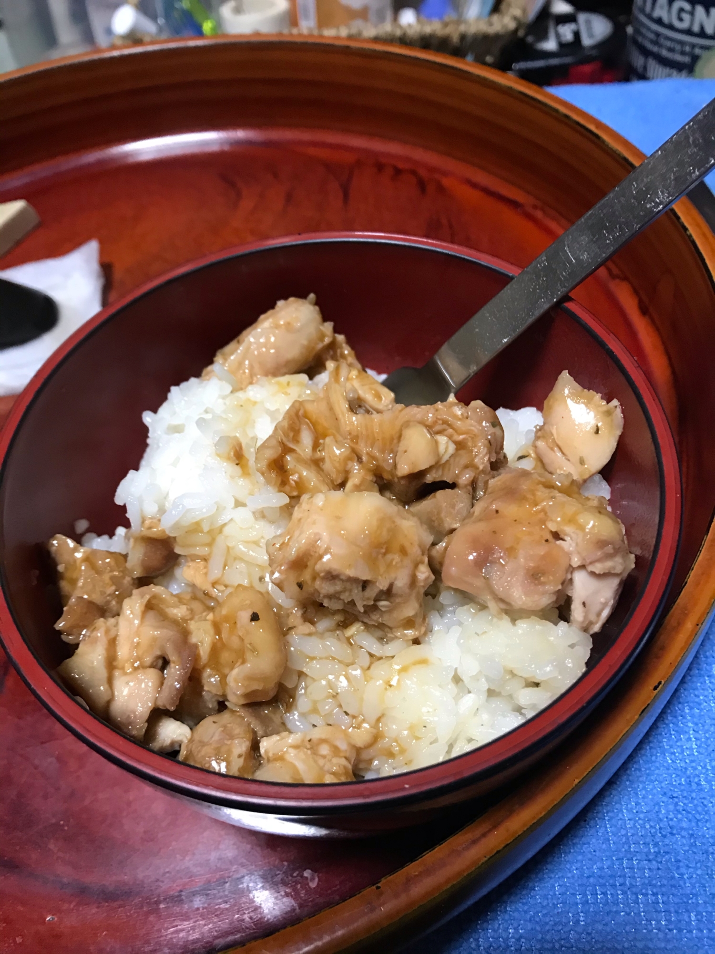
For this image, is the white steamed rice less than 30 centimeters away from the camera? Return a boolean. true
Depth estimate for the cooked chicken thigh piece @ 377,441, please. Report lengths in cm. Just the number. 17.9
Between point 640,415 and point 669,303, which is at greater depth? point 669,303
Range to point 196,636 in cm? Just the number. 17.2
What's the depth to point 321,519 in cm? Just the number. 16.3
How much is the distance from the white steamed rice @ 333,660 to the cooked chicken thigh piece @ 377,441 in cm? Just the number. 4.1
